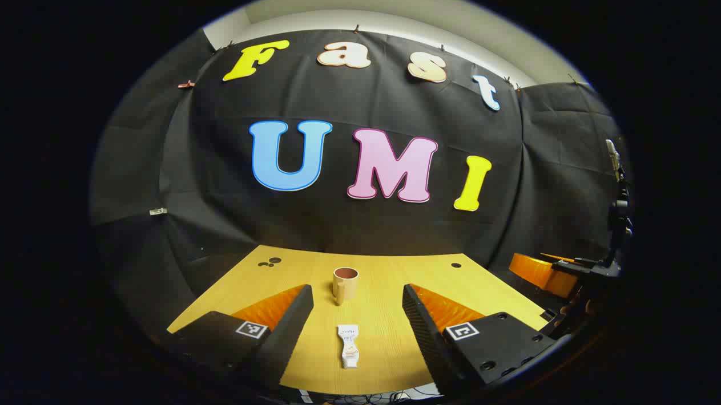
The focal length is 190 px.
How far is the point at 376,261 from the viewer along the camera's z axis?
760 millimetres

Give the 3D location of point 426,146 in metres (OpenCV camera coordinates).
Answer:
(0.268, -0.262, 0.682)

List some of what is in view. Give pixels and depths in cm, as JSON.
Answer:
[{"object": "white toothpaste tube", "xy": [350, 345], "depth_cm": 27.9}, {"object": "yellow wooden desk", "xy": [390, 328], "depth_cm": 36.2}, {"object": "tan cup", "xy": [345, 283], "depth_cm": 46.6}]

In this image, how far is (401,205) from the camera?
74.3cm

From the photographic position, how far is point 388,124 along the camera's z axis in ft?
2.16

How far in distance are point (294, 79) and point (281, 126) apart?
26.1cm

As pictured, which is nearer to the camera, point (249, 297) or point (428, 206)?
point (249, 297)

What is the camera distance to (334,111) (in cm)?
62.9

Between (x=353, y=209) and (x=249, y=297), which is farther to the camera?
(x=353, y=209)

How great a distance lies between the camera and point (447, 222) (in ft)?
2.55

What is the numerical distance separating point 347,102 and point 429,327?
767mm

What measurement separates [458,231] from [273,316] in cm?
89.5

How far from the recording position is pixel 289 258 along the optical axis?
27.94 inches

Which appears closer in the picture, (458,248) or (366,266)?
(366,266)

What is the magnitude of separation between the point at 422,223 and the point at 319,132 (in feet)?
2.00

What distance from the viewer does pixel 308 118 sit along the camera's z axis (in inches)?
24.68

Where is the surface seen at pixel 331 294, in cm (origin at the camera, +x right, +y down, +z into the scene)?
(-9.0, 32.8, 50.6)

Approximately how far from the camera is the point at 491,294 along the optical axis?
46.6cm
